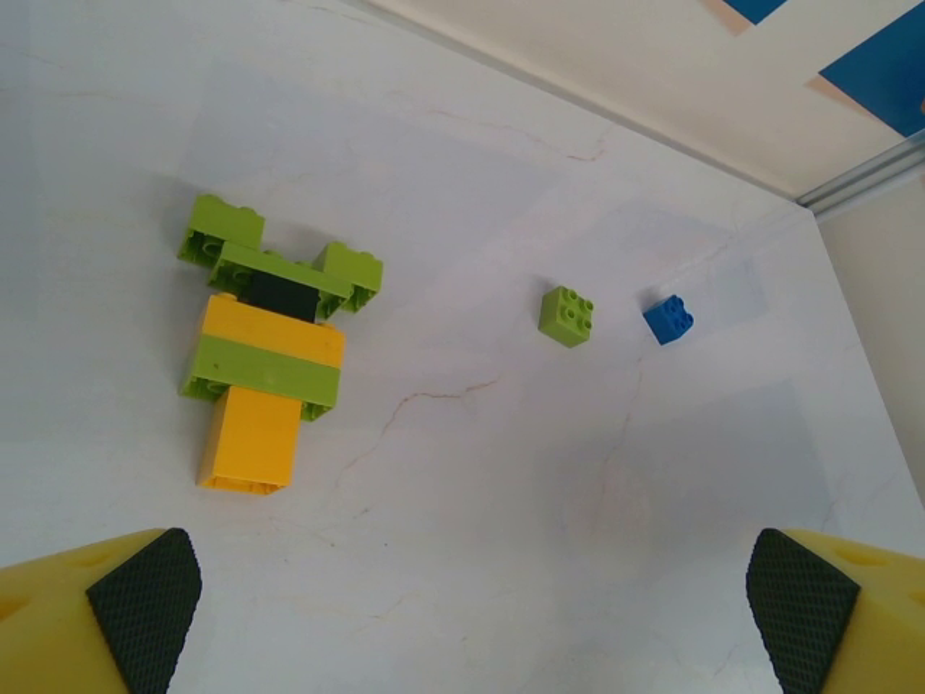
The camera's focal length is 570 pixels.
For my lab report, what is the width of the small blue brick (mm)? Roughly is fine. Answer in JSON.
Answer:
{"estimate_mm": 32}
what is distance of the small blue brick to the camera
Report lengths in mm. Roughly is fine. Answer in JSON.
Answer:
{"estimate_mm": 466}
